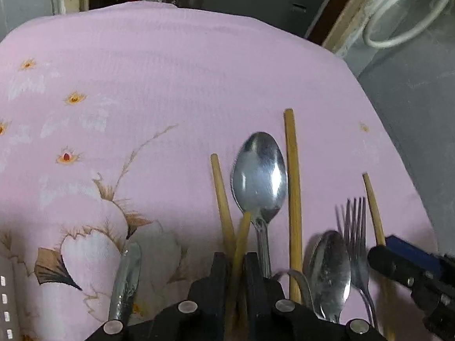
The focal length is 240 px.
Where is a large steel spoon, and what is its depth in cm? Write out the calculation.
Location: (258, 182)
Edge pixels: (259, 132), (259, 257)
Size in pixels = 257 - 132 = 125 px
True size ≈ 7.7 cm
Distance = focal length · true size / size in pixels = 240 · 7.7 / 125 = 14.8 cm
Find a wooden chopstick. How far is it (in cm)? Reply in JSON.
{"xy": [387, 289], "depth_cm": 15.1}
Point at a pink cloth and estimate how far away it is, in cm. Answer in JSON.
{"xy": [84, 134], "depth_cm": 13.0}
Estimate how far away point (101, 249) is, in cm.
11.2
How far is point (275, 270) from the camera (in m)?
0.136
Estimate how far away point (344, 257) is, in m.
0.136
